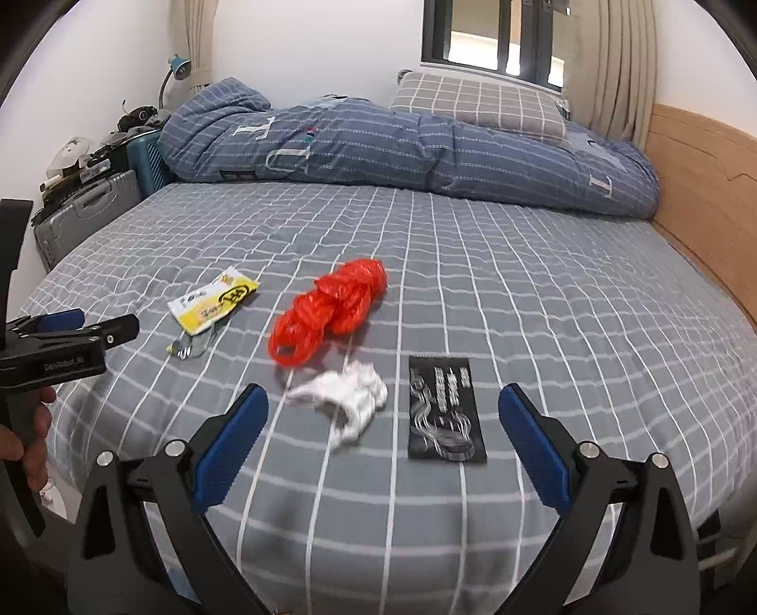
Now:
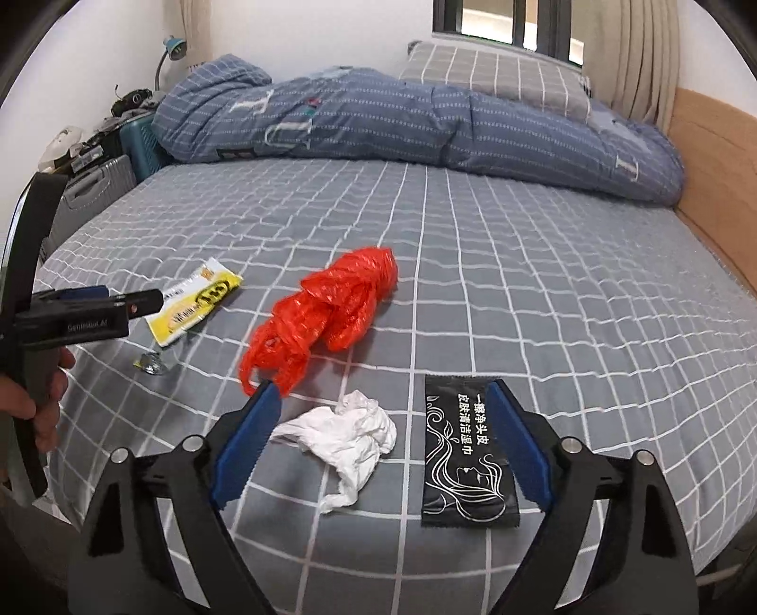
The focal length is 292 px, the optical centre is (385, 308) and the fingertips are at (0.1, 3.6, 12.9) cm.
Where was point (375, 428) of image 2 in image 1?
[372, 385]
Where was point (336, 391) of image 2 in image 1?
[340, 365]
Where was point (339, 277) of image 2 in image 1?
[343, 279]
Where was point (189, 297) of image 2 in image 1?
[212, 298]
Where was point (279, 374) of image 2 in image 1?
[299, 348]
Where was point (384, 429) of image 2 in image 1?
[378, 387]
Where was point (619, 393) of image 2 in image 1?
[574, 373]
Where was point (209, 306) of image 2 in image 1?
[232, 304]
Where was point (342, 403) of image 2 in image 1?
[345, 371]
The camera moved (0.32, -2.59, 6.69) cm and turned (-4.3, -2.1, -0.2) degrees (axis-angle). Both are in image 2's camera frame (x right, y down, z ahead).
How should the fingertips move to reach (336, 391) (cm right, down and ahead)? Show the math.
Same point in image 1: (340, 365)
Lens distortion: small
With the camera's turn undone = (340, 365) rotated by (4.3, 2.1, 0.2) degrees = (351, 342)
Parallax in y = 342 − 391 = -49 px
Pixels from centre = 342 − 308 = 34 px
Depth = (focal length × move down − pixels from centre × move ahead) / parallax = (292 × (-2.59) − 34 × 6.69) / (-49) = (-756.28 − 227.46) / (-49) = -983.74 / (-49) = 20.1 cm
Right of the camera ≈ -3.5 cm
Down from the camera ≈ 5.9 cm
Offset = (right, down, depth) − fingertips = (-3.5, 5.9, 20.1) − (0.1, 3.6, 12.9) = (-3.6, 2.3, 7.2) cm
Between the fingers? no
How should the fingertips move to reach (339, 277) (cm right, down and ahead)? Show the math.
Same point in image 1: (343, 279)
Lens distortion: small
With the camera's turn undone = (343, 279) rotated by (4.3, 2.1, 0.2) degrees = (354, 257)
Parallax in y = 257 − 277 = -20 px
Pixels from centre = 257 − 308 = -51 px
Depth = (focal length × move down − pixels from centre × move ahead) / parallax = (292 × (-2.59) − (-51) × 6.69) / (-20) = (-756.28 − (-341.19)) / (-20) = -415.09 / (-20) = 20.8 cm
Right of the camera = (x − centre x) × depth / focal length = (339 − 385) × 20.8 / 292 = -3.3 cm
Down from the camera = (y − centre y) × depth / focal length = (277 − 308) × 20.8 / 292 = -2.2 cm
Offset = (right, down, depth) − fingertips = (-3.3, -2.2, 20.8) − (0.1, 3.6, 12.9) = (-3.4, -5.8, 7.9) cm
Between the fingers? no
